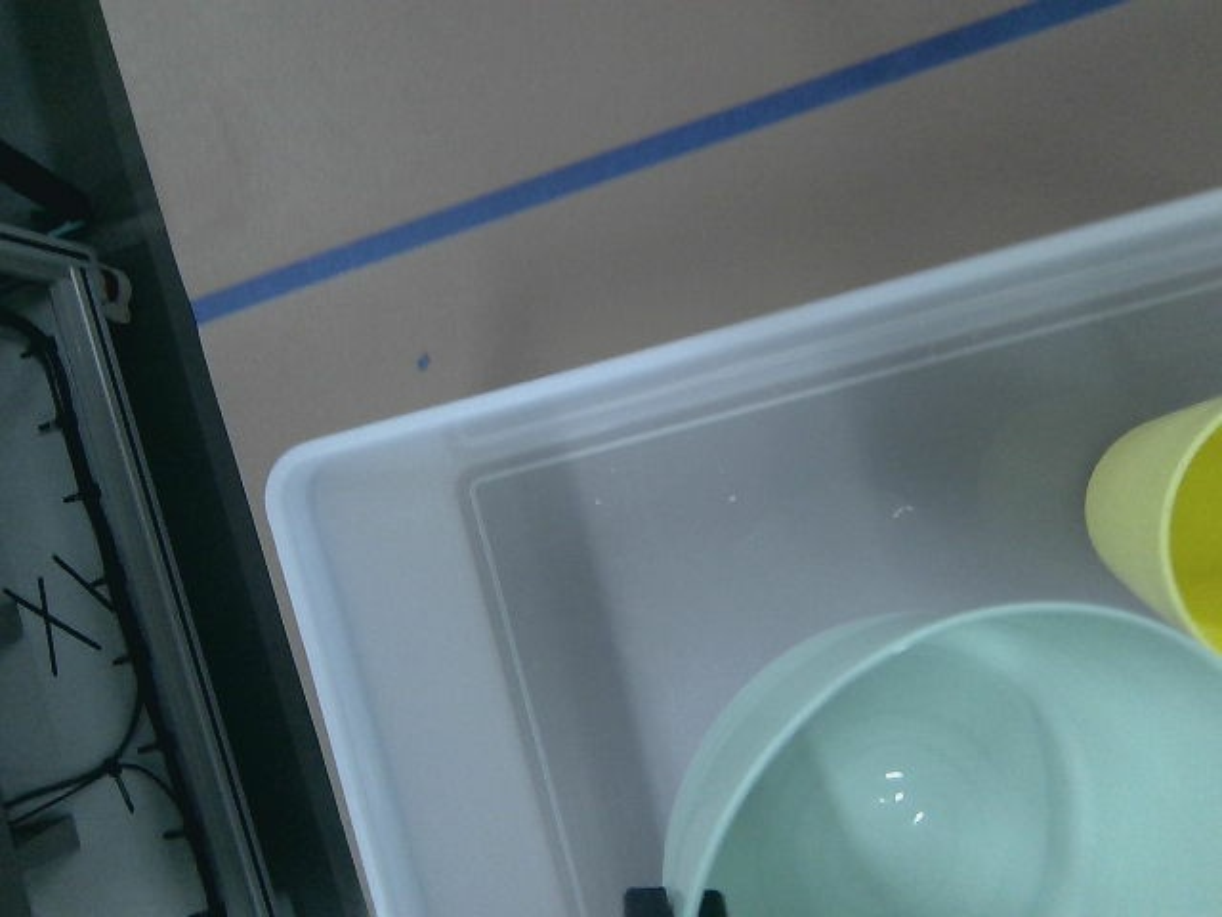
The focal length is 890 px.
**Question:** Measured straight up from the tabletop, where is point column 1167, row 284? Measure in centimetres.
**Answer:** 0.0

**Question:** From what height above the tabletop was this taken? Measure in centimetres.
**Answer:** 29.9

